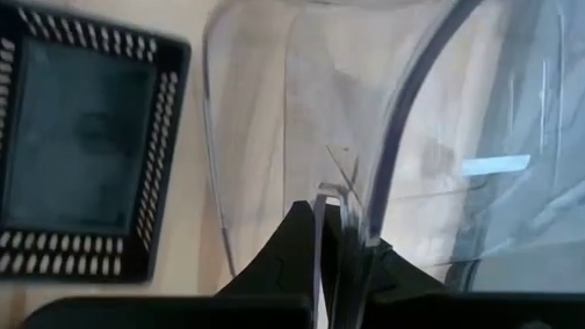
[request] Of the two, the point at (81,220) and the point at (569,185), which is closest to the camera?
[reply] the point at (81,220)
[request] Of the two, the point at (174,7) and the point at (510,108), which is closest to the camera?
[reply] the point at (174,7)
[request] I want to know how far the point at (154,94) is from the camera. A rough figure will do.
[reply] approx. 10 in
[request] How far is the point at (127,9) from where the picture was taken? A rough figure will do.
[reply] approx. 10 in
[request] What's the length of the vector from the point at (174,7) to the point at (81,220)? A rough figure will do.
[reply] approx. 7 in
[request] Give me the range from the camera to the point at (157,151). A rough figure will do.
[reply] approx. 10 in
